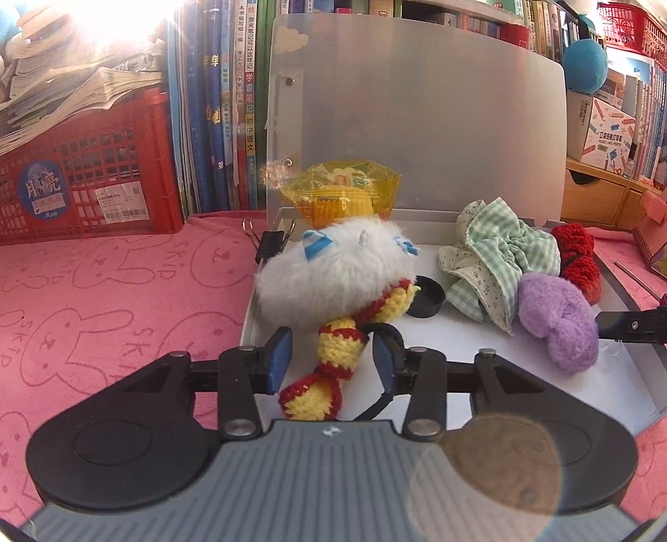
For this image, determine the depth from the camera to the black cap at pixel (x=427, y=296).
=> ~0.210 m
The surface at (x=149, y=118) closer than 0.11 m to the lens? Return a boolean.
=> False
